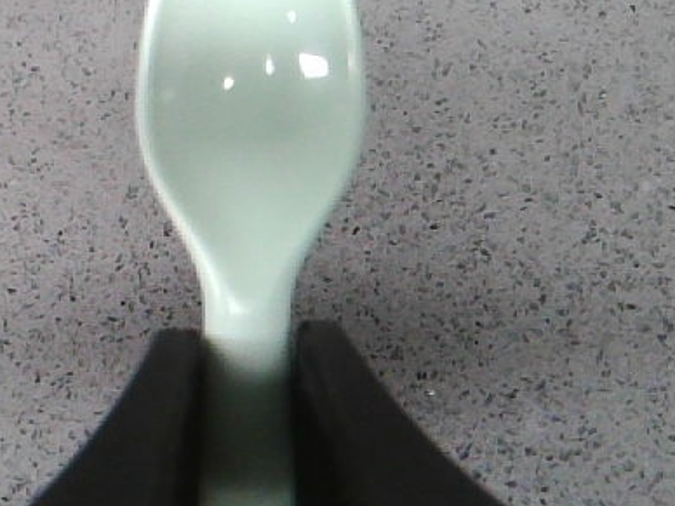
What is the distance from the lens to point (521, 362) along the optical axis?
0.928ft

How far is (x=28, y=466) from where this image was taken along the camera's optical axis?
274 millimetres

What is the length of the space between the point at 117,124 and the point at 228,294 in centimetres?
19.0

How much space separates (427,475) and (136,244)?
0.709ft

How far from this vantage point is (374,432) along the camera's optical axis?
91 mm

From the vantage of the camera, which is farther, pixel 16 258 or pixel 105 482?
pixel 16 258

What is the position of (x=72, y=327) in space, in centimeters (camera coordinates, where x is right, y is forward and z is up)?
(-8.7, 28.0, -2.5)

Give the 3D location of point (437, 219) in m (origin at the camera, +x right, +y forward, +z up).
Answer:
(0.033, 0.289, 0.011)

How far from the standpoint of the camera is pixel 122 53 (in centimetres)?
29.6

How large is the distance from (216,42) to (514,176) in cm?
17.9

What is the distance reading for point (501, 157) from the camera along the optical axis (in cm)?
29.3

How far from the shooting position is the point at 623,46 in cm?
30.1

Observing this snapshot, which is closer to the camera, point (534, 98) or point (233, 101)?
point (233, 101)

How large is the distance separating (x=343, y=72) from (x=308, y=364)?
0.164 feet

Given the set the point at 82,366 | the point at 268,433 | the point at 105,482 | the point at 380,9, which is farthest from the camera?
the point at 380,9

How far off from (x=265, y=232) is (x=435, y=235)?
0.555ft

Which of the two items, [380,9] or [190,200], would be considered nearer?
[190,200]

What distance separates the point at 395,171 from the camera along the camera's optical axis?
29.2cm

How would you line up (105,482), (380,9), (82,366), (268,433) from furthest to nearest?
(380,9)
(82,366)
(268,433)
(105,482)

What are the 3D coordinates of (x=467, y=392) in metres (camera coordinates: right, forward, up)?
(0.040, 0.281, -0.043)

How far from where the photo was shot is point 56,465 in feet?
0.899

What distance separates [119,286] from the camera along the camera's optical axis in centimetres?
28.3

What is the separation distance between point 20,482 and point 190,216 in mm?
184
